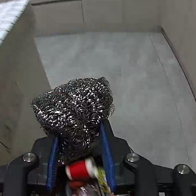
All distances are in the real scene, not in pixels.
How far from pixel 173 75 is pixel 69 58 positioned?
3.108 ft

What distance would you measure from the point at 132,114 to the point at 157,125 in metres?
0.195

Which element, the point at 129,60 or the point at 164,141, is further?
the point at 129,60

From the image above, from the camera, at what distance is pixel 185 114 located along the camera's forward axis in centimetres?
113.6

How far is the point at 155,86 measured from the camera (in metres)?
1.300

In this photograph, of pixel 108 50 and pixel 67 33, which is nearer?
pixel 108 50

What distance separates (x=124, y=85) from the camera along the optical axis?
4.307 ft

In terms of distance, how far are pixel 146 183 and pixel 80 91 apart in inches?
3.44

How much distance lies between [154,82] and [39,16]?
128.2 cm

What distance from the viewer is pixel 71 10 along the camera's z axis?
1.494 m

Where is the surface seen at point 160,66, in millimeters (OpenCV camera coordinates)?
(561, -266, 1425)

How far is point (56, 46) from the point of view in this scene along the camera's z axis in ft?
5.365

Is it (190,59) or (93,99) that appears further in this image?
(190,59)

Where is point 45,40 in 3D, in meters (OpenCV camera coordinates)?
(-0.565, -0.618, 1.707)

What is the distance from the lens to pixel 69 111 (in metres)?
0.121

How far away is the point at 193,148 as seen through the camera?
0.983m

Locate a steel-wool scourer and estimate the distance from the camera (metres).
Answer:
[74, 108], 0.124 metres

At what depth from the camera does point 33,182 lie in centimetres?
6.8
